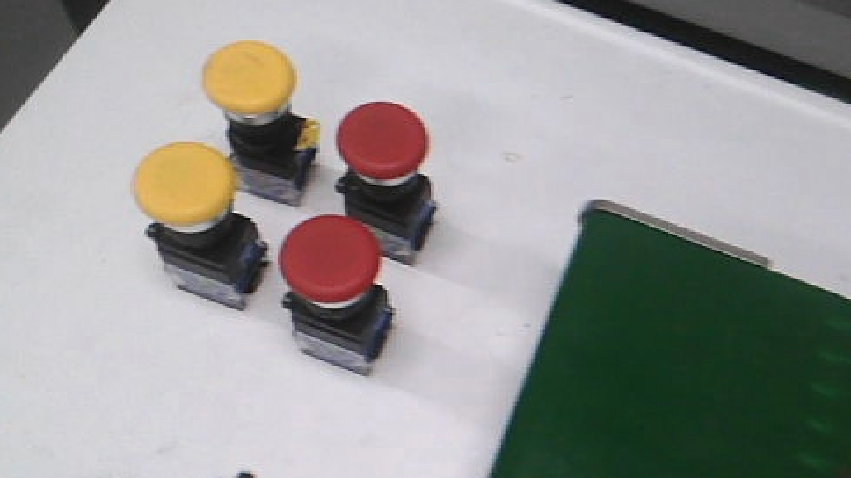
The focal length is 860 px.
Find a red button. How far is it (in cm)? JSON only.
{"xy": [382, 139], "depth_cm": 35.4}
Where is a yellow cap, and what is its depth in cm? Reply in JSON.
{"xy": [250, 78], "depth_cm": 36.1}
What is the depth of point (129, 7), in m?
0.464
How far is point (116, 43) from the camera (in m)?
0.453
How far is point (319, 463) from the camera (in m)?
0.368
